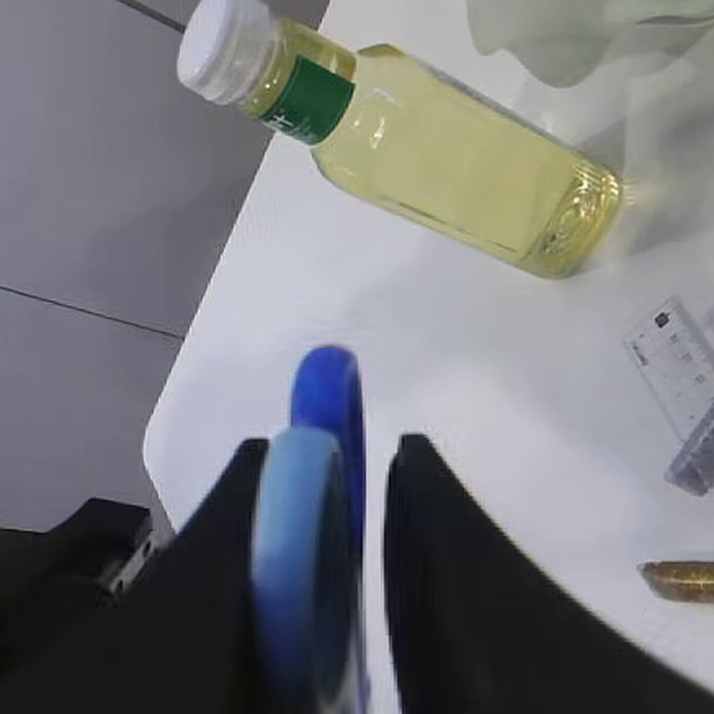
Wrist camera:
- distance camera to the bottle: 12.7 inches
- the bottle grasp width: 2.3 inches
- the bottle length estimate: 8.2 inches
